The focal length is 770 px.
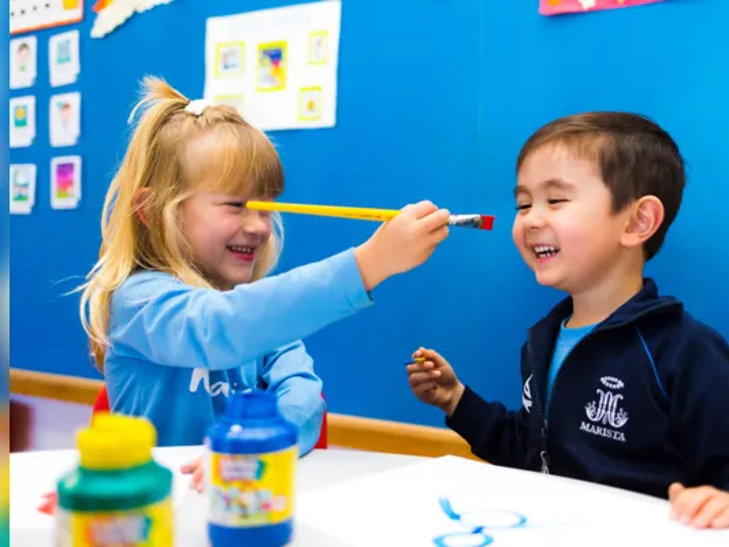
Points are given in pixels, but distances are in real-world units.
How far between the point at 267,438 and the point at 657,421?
1.84ft

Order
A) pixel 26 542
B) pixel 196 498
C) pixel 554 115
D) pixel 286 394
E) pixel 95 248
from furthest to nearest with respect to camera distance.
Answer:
1. pixel 95 248
2. pixel 554 115
3. pixel 286 394
4. pixel 196 498
5. pixel 26 542

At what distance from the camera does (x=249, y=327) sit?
76 cm

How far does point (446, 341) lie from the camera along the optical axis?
1.32m

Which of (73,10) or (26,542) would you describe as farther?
(73,10)

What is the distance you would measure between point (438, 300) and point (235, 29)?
0.70 metres

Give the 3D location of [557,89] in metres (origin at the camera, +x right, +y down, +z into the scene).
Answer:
(0.30, -0.29, 1.18)

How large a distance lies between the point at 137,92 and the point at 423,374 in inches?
40.6

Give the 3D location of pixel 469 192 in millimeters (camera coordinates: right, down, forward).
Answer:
(175, -135, 1275)

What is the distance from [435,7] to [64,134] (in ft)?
3.29

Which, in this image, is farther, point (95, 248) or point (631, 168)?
point (95, 248)

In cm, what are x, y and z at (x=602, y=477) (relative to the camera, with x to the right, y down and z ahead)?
(28, 24, 89)

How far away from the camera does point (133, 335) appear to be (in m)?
0.90

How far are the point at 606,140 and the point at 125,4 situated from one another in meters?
1.19

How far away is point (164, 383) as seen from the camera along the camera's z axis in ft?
3.15

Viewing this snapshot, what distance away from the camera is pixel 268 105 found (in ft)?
5.07

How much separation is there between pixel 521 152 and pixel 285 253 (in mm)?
613

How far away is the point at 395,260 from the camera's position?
28.2 inches

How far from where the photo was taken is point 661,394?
34.7 inches

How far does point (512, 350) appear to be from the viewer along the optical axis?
1.25 meters

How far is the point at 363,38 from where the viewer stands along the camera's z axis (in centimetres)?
140

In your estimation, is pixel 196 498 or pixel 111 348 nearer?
pixel 196 498

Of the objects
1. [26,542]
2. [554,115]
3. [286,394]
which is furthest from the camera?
[554,115]
